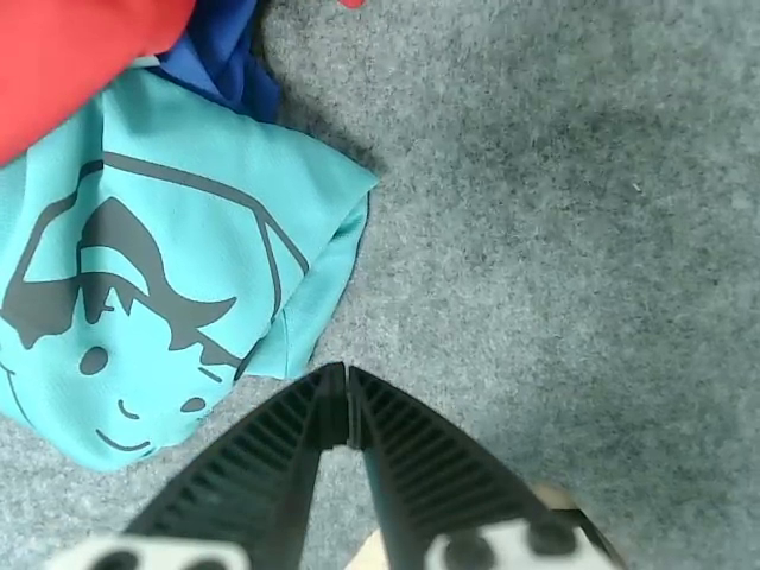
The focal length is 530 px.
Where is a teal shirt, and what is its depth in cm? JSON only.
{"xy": [181, 234], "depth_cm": 17.5}
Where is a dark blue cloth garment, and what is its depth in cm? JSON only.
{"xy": [211, 62], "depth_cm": 18.7}
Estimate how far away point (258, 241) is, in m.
0.185
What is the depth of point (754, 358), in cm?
22.3
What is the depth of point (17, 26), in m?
0.147
